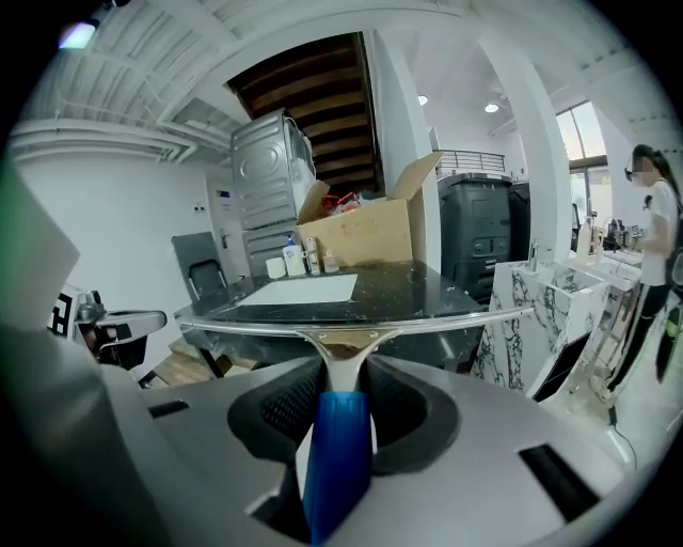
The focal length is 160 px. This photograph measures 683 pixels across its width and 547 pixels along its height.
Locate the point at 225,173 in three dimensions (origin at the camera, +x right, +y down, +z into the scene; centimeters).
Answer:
(-218.6, -188.1, 229.7)

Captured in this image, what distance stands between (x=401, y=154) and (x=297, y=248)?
114.4 centimetres

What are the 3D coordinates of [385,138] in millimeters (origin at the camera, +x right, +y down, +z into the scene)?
(494, -1604, 1524)

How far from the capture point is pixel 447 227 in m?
1.019

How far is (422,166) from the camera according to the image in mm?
669

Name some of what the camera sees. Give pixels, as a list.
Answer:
- blade (354, 327)
- blue handle (336, 450)

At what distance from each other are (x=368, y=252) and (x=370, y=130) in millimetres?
1858

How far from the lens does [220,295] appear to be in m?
0.645

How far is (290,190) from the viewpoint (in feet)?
3.284

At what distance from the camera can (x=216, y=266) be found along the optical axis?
2043mm

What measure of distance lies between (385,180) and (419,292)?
7.762 feet

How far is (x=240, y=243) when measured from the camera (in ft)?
8.891

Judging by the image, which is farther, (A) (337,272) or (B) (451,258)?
(B) (451,258)

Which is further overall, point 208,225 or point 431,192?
point 208,225

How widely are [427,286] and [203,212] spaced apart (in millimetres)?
3075

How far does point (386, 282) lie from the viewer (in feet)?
1.663

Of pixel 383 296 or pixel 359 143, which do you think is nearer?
pixel 383 296

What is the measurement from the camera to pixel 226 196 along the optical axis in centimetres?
238.5
